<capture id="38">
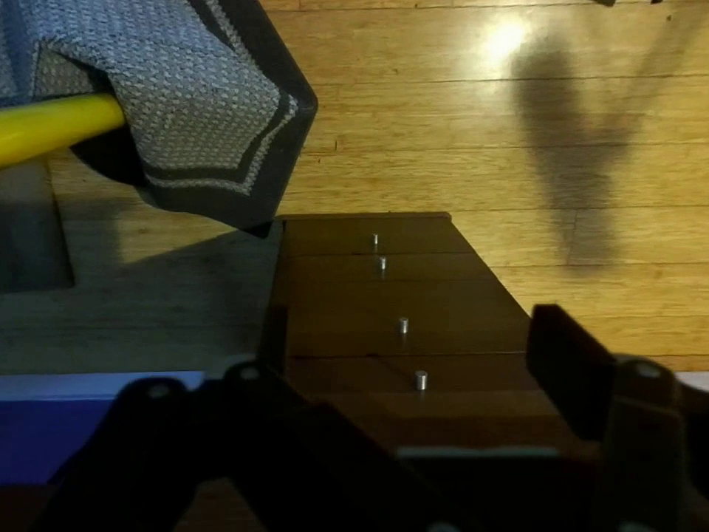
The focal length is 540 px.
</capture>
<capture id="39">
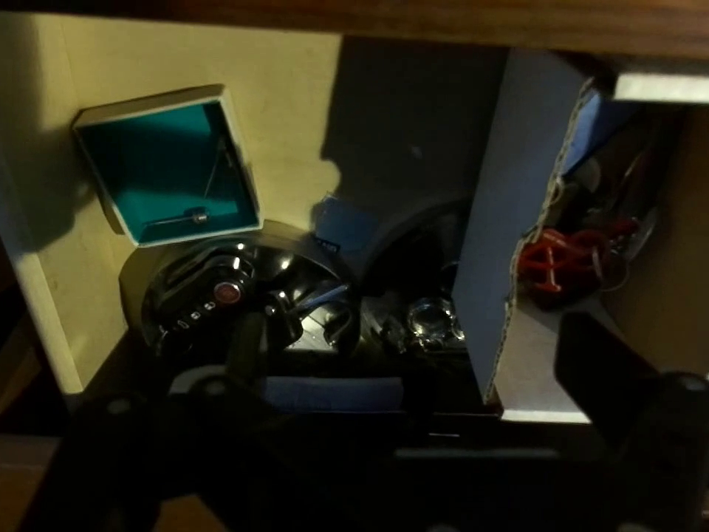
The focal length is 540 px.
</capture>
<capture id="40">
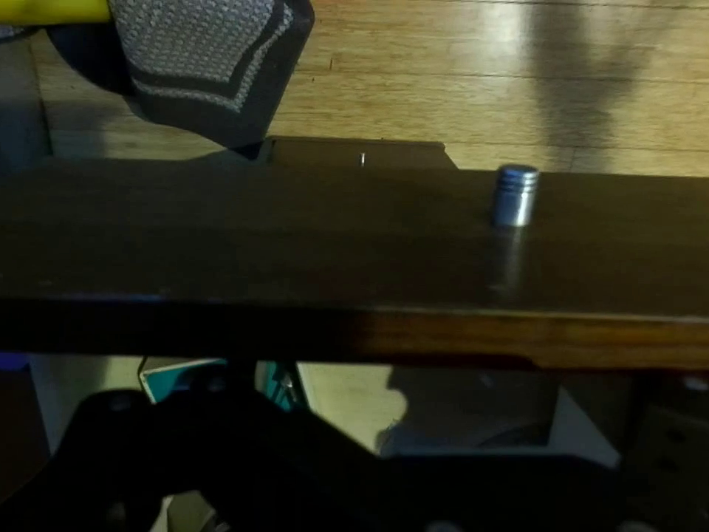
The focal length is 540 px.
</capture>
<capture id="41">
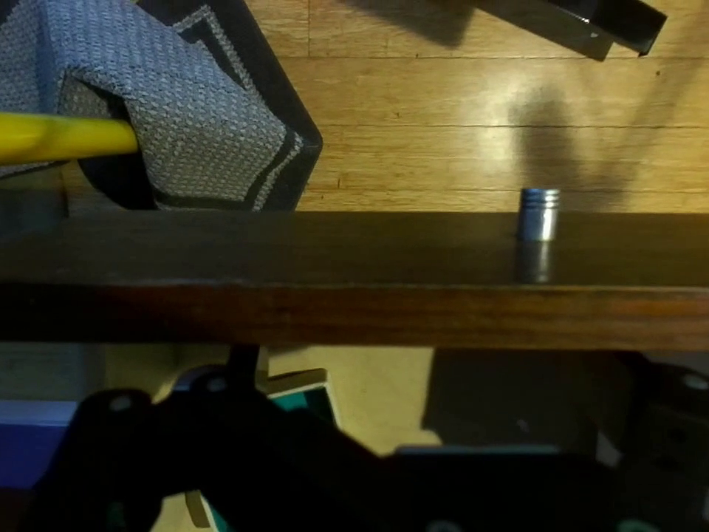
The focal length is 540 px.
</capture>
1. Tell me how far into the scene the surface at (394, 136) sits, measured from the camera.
Somewhere near 1210 mm.
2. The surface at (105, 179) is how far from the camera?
That's 1154 mm.
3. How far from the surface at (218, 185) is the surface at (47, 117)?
About 453 mm apart.
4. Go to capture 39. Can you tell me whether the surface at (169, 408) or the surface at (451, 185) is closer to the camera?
The surface at (169, 408) is closest.
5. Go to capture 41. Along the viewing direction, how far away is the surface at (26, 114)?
Its depth is about 662 mm.
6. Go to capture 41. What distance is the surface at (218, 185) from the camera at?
It's about 1140 mm away.
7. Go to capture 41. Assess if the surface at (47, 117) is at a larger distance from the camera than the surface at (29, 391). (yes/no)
No
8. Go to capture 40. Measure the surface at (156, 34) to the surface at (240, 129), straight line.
The distance is about 280 mm.
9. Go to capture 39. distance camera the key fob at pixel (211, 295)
291 mm or so.
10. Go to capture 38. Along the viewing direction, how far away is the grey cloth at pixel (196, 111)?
It's about 987 mm away.
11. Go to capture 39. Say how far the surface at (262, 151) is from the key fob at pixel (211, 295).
My estimate is 83 mm.
